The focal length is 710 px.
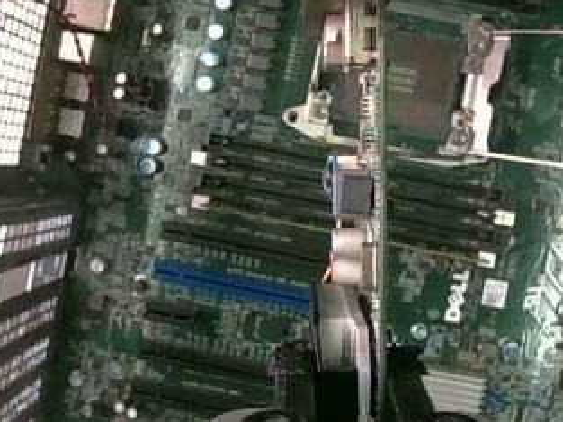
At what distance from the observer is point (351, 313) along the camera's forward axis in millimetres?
151

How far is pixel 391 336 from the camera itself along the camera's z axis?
13.91 inches

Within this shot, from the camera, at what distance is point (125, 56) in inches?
13.82

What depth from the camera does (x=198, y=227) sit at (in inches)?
13.83

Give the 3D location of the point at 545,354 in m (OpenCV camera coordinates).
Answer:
(0.129, 0.070, 0.345)

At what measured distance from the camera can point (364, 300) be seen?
157 mm

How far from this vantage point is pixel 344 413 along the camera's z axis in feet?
0.451

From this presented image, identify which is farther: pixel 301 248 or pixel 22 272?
pixel 301 248

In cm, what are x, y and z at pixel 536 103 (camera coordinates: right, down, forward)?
(12.5, -5.3, 33.8)

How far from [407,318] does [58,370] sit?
0.580 feet

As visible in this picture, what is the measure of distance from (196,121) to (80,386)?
14.6 cm

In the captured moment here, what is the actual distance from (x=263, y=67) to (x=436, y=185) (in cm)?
10.2

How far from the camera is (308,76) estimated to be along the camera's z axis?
0.346m

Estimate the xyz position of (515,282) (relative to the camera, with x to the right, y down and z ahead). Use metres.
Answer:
(0.114, 0.035, 0.344)

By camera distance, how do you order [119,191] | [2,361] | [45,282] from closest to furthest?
1. [2,361]
2. [45,282]
3. [119,191]

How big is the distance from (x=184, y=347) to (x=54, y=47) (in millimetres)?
157

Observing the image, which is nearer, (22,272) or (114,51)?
(22,272)

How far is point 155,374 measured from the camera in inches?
14.20

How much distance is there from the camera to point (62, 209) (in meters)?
0.331

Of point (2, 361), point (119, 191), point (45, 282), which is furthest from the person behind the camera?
point (119, 191)

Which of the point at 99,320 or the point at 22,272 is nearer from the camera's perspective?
the point at 22,272

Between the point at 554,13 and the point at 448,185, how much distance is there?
99 mm

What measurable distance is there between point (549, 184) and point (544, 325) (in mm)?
69
